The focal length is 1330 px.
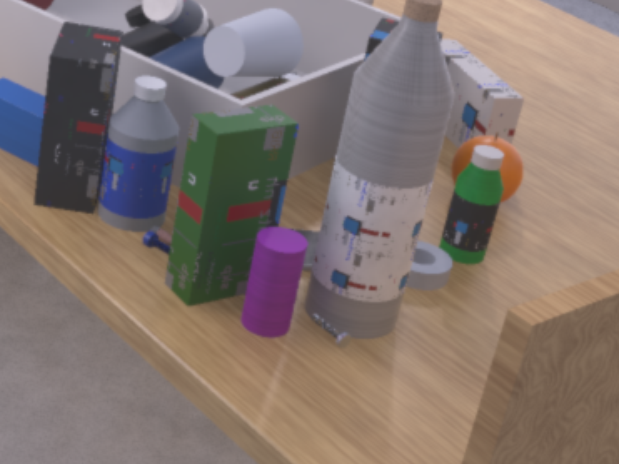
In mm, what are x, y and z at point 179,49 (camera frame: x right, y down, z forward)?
(-154, -215, 1555)

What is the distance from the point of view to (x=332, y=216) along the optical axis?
1172 millimetres

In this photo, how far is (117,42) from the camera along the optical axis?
1.291 metres

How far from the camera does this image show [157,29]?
5.289 feet

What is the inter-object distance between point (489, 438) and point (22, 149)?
0.703 metres

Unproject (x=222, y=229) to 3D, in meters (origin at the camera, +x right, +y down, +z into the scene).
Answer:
(-0.077, -0.002, 1.177)

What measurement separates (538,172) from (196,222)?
1.917 ft

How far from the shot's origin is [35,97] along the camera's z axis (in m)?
1.392

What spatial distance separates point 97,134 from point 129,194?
2.58 inches

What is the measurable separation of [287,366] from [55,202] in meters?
0.316

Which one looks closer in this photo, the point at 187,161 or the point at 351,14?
the point at 187,161

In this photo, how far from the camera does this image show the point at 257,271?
3.795ft

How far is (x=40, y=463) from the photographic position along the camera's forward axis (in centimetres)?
189.9

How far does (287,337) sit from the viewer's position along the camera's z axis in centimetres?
118.6

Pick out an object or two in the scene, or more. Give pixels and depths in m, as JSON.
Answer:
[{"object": "box", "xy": [227, 199], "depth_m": 1.162}, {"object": "bottle", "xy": [474, 207], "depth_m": 1.340}, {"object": "cup", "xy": [256, 45], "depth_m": 1.453}]

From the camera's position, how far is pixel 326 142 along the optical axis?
1.506m
